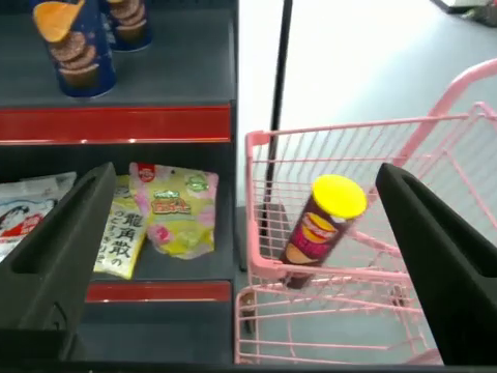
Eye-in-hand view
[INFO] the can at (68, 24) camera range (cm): 32.3
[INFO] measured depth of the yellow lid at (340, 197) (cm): 42.7
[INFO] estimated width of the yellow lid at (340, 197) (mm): 68
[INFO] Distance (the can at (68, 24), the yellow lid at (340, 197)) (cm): 35.7
